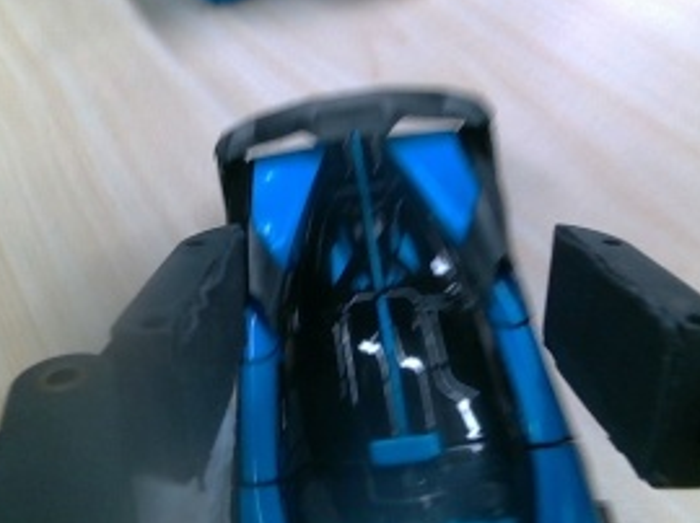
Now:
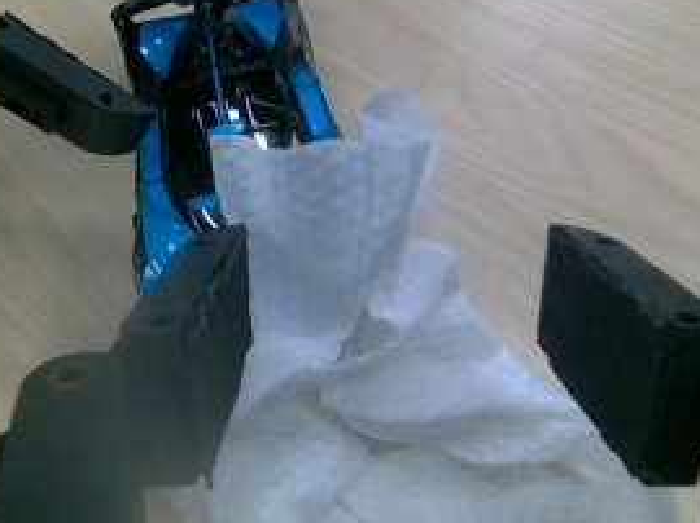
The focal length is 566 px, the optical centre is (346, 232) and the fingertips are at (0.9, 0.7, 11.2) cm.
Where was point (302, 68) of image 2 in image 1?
[504, 286]
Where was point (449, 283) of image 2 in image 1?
out of view
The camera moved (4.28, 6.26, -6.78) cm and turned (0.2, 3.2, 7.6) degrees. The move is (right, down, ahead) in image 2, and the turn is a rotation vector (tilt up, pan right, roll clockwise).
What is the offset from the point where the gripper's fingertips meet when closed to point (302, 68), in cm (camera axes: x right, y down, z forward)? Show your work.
Same point in image 1: (504, 286)
Lens distortion: small
With the camera's turn undone = (504, 286) rotated by (-0.2, -3.2, -7.6) degrees = (476, 268)
Shift in y = 268 - 68 = 200 px
Pixels from centre = 268 - 232 = 36 px
Depth = (focal length × move down - pixels from centre × move ahead) / shift = (566 × 6.26 - 36 × (-6.78)) / 200 = (3543.16 - (-244.08)) / 200 = 3787.24 / 200 = 18.9 cm
Right of the camera = (x - centre x) × depth / focal length = (302 - 346) × 18.9 / 566 = -1.5 cm
Down from the camera = (y - centre y) × depth / focal length = (68 - 232) × 18.9 / 566 = -5.5 cm
From the fingertips = (right, down, depth) - fingertips = (-1.5, -5.5, 18.9) - (0.9, 0.7, 11.2) = (-2.4, -6.2, 7.7) cm
Between the fingers? no
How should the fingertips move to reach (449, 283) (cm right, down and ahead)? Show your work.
Same point in image 1: out of view, so can't triangulate
Depth by eye ≈ 15.2 cm
Right of the camera = (x - centre x) × depth / focal length = (449 - 346) × 15.2 / 566 = 2.8 cm
Down from the camera = (y - centre y) × depth / focal length = (283 - 232) × 15.2 / 566 = 1.4 cm
From the fingertips = (right, down, depth) - fingertips = (2.8, 1.4, 15.2) - (0.9, 0.7, 11.2) = (1.9, 0.7, 4.0) cm
Between the fingers? no
